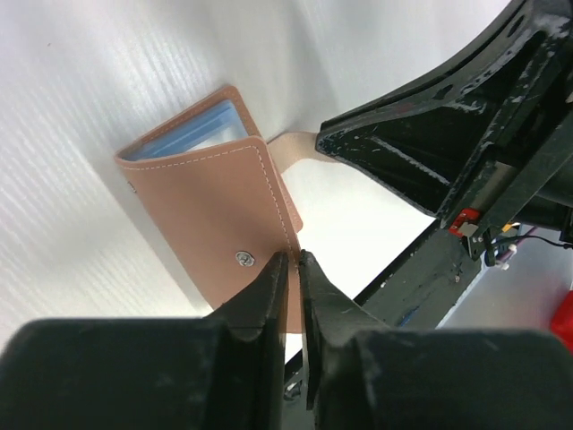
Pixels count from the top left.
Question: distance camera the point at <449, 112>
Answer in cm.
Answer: 15.6 centimetres.

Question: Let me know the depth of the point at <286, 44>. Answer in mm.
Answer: 208 millimetres.

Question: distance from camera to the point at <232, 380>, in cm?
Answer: 4.3 centimetres.

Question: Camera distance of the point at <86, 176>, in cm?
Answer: 16.0 centimetres.

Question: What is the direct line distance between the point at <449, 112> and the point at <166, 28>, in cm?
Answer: 13.9 centimetres.

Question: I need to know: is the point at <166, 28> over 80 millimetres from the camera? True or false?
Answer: True.

